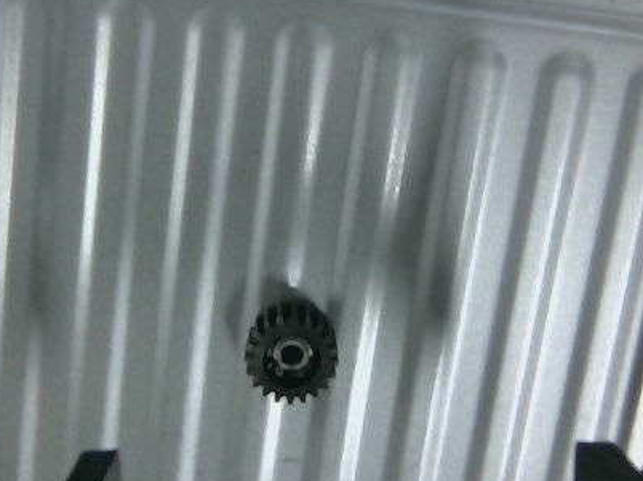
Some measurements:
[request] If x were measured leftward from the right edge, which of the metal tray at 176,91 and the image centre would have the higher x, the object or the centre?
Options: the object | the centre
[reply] the object
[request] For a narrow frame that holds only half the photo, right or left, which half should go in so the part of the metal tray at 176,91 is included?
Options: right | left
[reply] left
